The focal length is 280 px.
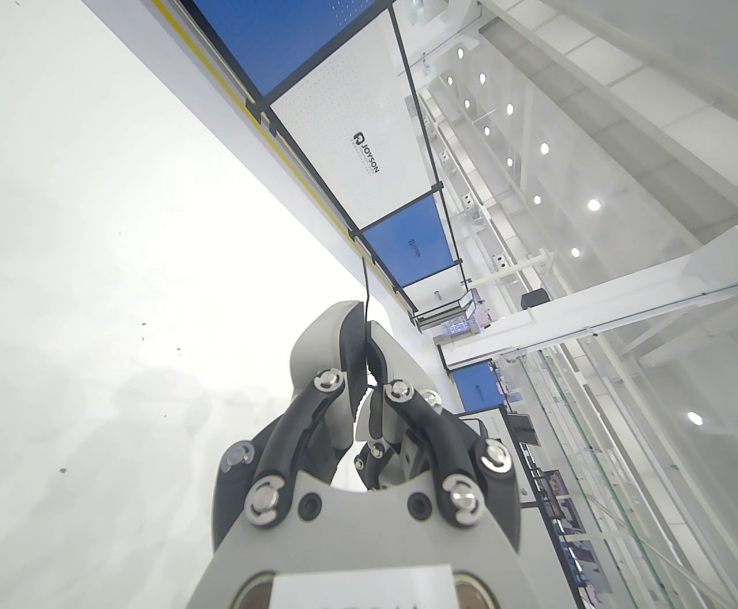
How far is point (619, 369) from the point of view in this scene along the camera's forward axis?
418.3 cm

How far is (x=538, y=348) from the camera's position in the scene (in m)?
4.055

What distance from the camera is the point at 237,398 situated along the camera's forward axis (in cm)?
23.3

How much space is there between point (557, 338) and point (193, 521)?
15.346ft

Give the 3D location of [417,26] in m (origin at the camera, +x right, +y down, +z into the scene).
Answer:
(0.894, -5.337, 4.573)

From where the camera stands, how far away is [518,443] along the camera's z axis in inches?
39.85

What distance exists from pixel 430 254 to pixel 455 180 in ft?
11.518

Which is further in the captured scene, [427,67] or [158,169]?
[427,67]

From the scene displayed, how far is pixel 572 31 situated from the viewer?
356.2 cm

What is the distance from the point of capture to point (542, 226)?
493.5 cm

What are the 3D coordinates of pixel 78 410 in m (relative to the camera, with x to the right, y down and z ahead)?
(-0.159, 0.048, 0.140)

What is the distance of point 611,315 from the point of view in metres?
3.488

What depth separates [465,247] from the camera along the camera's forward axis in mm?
5462

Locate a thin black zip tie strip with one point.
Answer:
(368, 295)

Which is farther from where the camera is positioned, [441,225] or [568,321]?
[568,321]

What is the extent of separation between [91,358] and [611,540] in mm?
6655

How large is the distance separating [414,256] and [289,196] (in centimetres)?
178.0

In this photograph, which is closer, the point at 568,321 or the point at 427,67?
the point at 568,321
